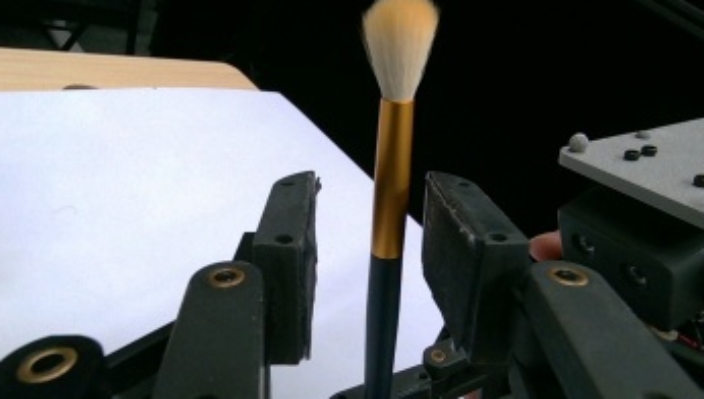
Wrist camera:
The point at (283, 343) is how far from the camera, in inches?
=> approx. 3.2 inches
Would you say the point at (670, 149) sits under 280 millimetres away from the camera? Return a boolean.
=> true
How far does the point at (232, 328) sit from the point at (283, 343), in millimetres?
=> approx. 23 millimetres
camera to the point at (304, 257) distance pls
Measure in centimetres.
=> approx. 8.0 centimetres
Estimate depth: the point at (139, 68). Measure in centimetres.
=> approx. 51.2 centimetres
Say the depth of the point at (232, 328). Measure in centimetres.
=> approx. 6.0 centimetres
